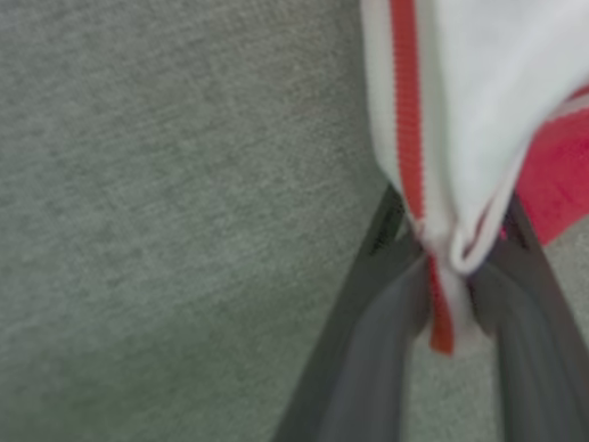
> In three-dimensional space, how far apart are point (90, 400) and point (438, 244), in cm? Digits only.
7.0
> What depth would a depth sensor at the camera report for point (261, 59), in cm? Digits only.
9.2
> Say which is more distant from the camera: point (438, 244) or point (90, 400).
point (90, 400)
